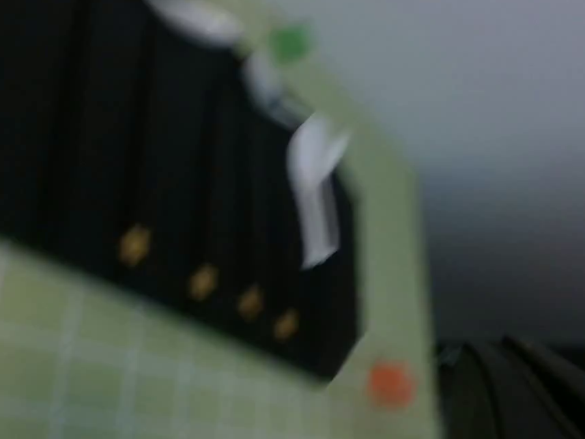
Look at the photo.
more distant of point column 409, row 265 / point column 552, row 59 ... point column 409, row 265
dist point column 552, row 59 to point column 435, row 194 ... 31 centimetres
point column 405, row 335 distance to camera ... 80 centimetres
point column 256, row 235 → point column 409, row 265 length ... 42 centimetres
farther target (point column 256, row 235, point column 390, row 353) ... point column 390, row 353
